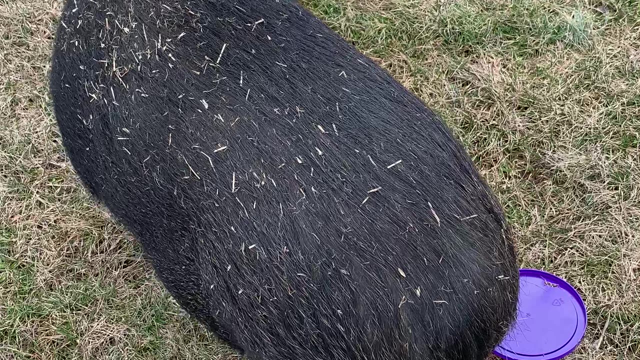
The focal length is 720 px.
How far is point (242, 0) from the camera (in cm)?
155.5
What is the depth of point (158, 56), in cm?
146.2
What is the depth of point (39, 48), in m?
2.165
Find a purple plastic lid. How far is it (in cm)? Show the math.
Pixel: (544, 319)
Edges: (527, 359), (561, 278)
Apparent span = √((561 - 527)² + (359 - 278)²) = 88 px
True span ≈ 21.5 cm
Distance from the camera = focal length × true span / apparent span = 720 × 21.5 / 88 = 175.9 cm
